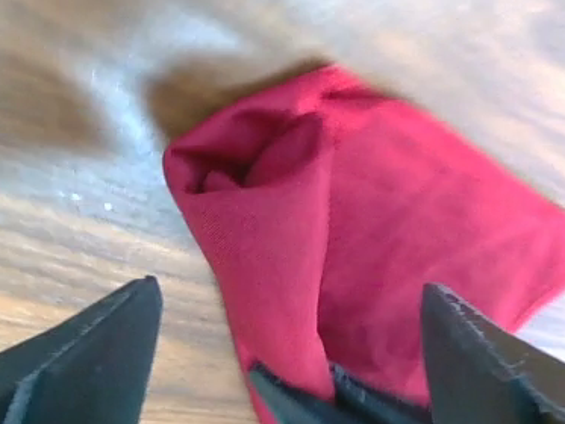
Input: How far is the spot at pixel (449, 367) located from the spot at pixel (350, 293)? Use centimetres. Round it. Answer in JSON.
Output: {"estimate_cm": 13}
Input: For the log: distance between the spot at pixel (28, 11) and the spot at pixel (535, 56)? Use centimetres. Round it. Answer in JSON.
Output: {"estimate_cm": 16}
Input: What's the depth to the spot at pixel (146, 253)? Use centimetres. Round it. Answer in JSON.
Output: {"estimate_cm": 20}
